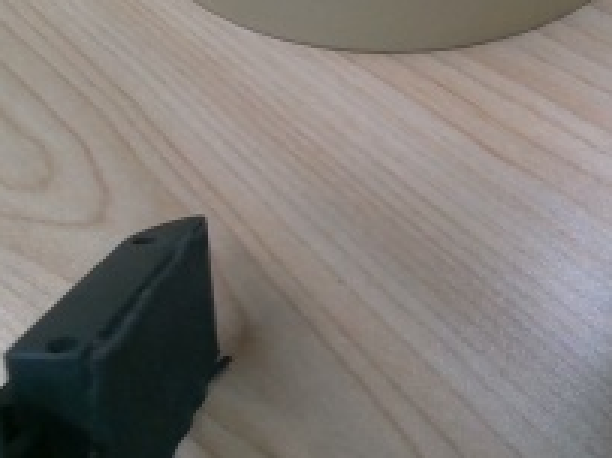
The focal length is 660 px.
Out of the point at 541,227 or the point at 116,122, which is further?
the point at 116,122

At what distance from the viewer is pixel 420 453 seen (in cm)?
9.5

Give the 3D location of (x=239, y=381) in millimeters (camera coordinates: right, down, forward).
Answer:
(-10, 23, 104)

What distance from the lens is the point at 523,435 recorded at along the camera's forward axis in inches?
3.71

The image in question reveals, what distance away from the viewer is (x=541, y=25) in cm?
13.0

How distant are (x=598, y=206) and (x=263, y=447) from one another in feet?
0.23

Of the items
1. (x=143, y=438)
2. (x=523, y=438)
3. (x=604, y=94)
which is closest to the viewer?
(x=143, y=438)

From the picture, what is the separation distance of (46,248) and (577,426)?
92 millimetres

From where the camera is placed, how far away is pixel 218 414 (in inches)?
4.01

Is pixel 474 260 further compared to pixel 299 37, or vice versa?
pixel 299 37

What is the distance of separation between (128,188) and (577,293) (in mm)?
81

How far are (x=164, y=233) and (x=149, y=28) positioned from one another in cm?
7.2

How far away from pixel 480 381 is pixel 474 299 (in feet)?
0.04

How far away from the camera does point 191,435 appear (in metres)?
0.10

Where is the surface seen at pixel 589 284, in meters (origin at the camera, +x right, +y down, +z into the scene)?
(0.047, 0.009, 0.103)

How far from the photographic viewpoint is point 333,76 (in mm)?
130

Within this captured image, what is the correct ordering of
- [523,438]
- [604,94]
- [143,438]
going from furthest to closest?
[604,94]
[523,438]
[143,438]

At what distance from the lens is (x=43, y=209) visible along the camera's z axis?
0.403 feet

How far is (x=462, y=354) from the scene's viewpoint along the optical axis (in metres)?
0.10

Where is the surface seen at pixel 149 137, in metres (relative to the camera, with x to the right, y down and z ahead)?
(-0.029, -0.017, 0.128)

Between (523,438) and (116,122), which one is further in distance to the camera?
(116,122)

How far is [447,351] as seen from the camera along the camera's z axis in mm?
102

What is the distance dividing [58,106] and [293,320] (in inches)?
2.58
